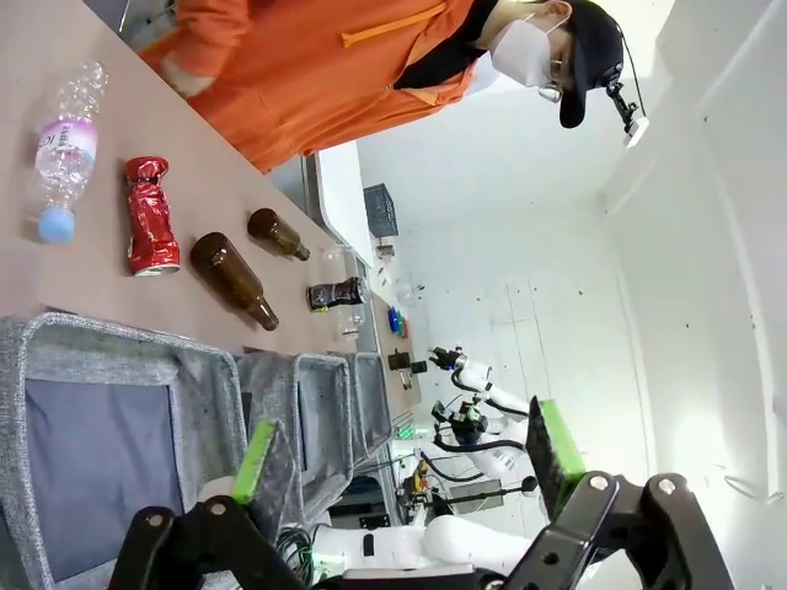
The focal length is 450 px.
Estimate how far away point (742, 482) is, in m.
1.893
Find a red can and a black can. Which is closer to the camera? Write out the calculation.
Red can: pixel (150, 215), depth ~ 40.3 cm
Black can: pixel (335, 295), depth ~ 92.3 cm
Compare the depths: 40.3 < 92.3
Answer: red can
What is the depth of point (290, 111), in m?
0.701
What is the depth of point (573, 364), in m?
3.556
